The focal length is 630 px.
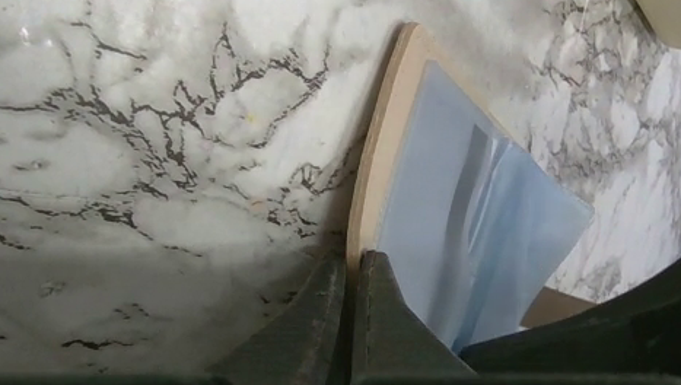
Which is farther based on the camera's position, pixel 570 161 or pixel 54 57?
pixel 570 161

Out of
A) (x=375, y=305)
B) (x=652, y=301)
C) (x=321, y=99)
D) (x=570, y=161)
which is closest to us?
(x=375, y=305)

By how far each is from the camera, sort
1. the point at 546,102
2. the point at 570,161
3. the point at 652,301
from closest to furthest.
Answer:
the point at 652,301 → the point at 546,102 → the point at 570,161

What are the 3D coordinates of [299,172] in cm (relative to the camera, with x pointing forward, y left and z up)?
(13.9, 0.9, 0.4)

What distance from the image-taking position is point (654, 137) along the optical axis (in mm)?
421

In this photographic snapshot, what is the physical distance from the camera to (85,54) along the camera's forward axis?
9.3 centimetres

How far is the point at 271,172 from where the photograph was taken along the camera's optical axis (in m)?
0.132

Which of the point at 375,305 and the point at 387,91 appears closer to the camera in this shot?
the point at 375,305

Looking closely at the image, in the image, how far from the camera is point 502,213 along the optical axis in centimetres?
22.8

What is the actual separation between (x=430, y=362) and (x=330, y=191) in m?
0.072

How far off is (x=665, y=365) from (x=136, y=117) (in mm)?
197

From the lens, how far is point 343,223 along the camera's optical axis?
0.157 m

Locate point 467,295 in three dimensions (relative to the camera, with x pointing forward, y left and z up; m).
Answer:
(0.222, -0.045, -0.036)

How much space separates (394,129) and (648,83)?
0.279 meters

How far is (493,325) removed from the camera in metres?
0.245

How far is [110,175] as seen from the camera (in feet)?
0.336

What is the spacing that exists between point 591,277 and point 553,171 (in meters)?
0.148

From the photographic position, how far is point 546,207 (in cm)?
26.0

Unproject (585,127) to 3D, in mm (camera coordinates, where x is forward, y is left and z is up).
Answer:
(290, -116, 31)

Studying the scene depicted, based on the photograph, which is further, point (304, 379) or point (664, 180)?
point (664, 180)

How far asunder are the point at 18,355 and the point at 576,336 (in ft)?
0.542

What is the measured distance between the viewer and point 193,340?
12.8 centimetres

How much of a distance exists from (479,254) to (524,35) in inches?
3.02
